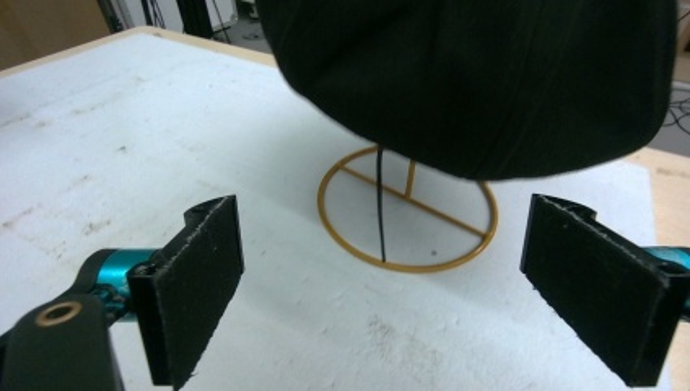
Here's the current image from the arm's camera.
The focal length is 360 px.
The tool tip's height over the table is 14.0 centimetres.
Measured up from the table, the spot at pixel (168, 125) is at 0.0 centimetres.
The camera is 22.2 centimetres above the table.
